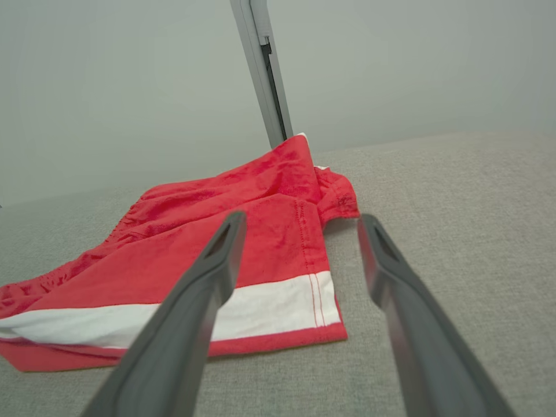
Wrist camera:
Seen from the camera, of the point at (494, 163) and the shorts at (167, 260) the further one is the point at (494, 163).
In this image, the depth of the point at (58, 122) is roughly seventy-seven centimetres.
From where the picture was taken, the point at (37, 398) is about twenty-one centimetres away.
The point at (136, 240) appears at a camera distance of twenty-seven centimetres.
